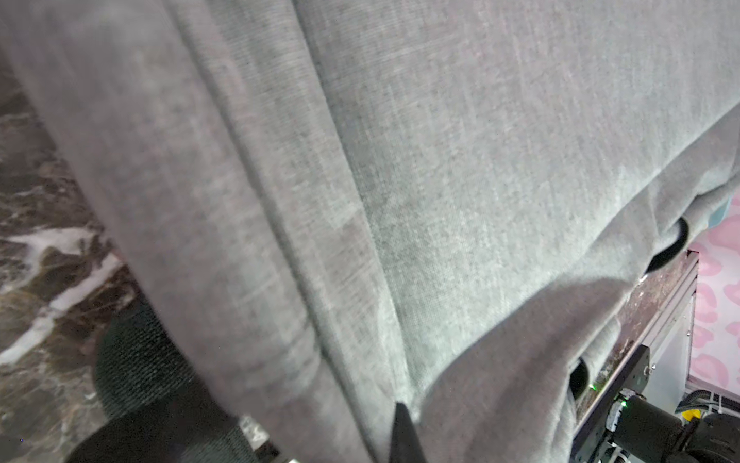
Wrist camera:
How distant is the point at column 473, row 218 from the point at column 10, row 150 (centimeters)? 14.5 centimetres
What distance is the point at column 473, row 218 from the camera at (centimeters)? 11.2 centimetres
I want the depth gap: how far behind the point at column 392, row 49 is the point at column 640, row 95 (centimeters)? 6.8 centimetres
